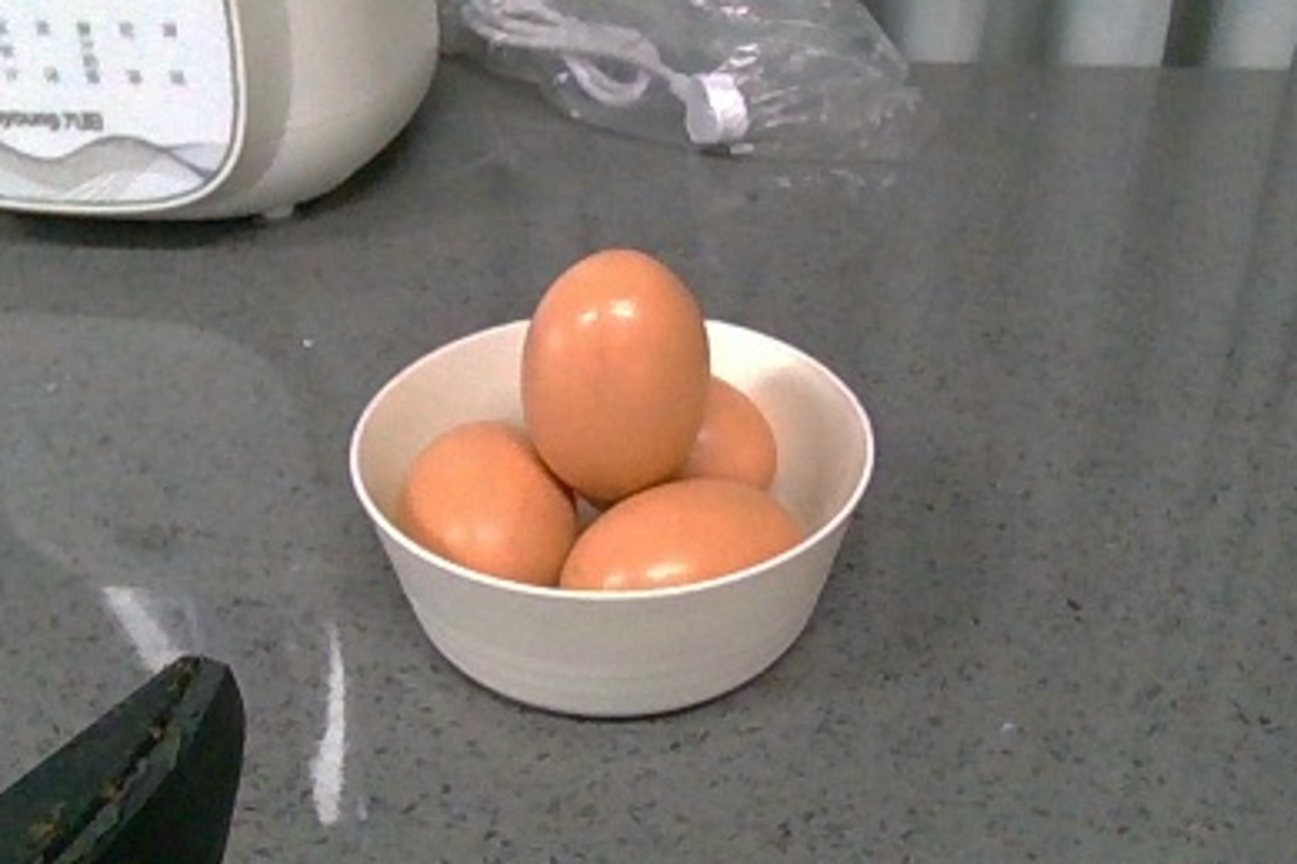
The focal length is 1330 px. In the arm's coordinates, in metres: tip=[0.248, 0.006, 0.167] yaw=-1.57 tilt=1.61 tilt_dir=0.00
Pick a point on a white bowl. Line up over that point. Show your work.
White bowl: at (611, 655)
Where the gripper would land: below the image
Offset right in the image ≈ -0.018 m
Offset up in the image ≈ 0.138 m
Image right, in the arm's axes = (cos(yaw), sin(yaw)) = (cos(-1.57), sin(-1.57)) = (0.001, -1.000)
Image up, in the arm's axes = (-sin(yaw), cos(yaw)) = (1.000, 0.001)
Move = offset right · image right + offset up · image up = -0.018 · (0.001, -1.000) + 0.138 · (1.000, 0.001) = (0.138, 0.018) m
Target = tip + move = (0.248, 0.006) + (0.138, 0.018) = (0.386, 0.024) m
Distance to move = √(0.138² + 0.018²) = 0.139 m
Lined up to begin with (within 0.02 m)? 0.139 ≥ 0.02, so no
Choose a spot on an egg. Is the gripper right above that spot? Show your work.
Egg: at (618, 345)
Where the gripper would land: below the image
Offset right in the image ≈ -0.015 m
Offset up in the image ≈ 0.181 m
Image right, in the arm's axes = (cos(yaw), sin(yaw)) = (cos(-1.57), sin(-1.57)) = (0.001, -1.000)
Image up, in the arm's axes = (-sin(yaw), cos(yaw)) = (1.000, 0.001)
Move = offset right · image right + offset up · image up = -0.015 · (0.001, -1.000) + 0.181 · (1.000, 0.001) = (0.181, 0.015) m
Target = tip + move = (0.248, 0.006) + (0.181, 0.015) = (0.429, 0.021) m
Distance to move = √(0.181² + 0.015²) = 0.182 m
Lined up (within 0.02 m)? 0.182 ≥ 0.02, so no
